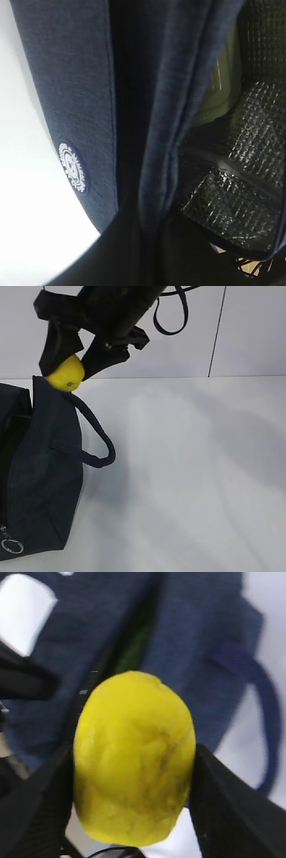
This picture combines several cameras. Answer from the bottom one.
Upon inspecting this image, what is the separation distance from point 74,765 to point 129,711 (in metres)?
0.030

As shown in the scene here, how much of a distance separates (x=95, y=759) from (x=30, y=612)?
48.5 cm

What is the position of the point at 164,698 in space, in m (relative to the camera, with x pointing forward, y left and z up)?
(0.107, -0.008, 0.006)

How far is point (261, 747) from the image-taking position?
334 mm

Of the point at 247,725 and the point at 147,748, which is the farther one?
the point at 247,725

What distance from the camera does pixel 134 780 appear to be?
100 millimetres

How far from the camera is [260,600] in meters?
0.327

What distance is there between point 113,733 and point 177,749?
0.023 m

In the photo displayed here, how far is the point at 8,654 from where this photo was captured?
0.243 meters

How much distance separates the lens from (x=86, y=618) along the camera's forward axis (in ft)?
0.824

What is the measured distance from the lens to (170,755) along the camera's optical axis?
0.335ft

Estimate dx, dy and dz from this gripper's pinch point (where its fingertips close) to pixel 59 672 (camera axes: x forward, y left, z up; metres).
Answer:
(0.142, 0.071, 0.060)

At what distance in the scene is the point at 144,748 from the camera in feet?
0.325

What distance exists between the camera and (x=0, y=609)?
547 millimetres

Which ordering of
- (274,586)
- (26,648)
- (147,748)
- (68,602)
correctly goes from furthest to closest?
(26,648) > (274,586) > (68,602) > (147,748)

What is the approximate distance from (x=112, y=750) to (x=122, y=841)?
3.5 cm

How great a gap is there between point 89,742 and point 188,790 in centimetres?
4.2

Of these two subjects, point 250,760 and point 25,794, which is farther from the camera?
point 250,760

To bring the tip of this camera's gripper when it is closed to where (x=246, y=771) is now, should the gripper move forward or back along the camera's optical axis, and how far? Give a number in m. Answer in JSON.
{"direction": "forward", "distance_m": 0.221}

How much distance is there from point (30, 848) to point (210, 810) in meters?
0.053

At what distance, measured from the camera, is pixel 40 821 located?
3.04 inches

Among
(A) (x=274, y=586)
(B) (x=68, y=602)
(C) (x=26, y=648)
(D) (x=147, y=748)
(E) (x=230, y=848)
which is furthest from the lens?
(C) (x=26, y=648)

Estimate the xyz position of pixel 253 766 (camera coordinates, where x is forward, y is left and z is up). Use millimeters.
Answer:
(339, -124, -59)

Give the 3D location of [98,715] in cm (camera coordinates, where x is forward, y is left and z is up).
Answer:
(10.3, 1.6, 0.0)

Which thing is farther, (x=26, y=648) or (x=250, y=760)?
(x=26, y=648)

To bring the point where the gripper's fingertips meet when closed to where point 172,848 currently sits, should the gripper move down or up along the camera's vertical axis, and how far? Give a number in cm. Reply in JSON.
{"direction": "down", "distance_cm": 15.1}

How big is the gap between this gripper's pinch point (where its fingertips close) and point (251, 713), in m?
0.250
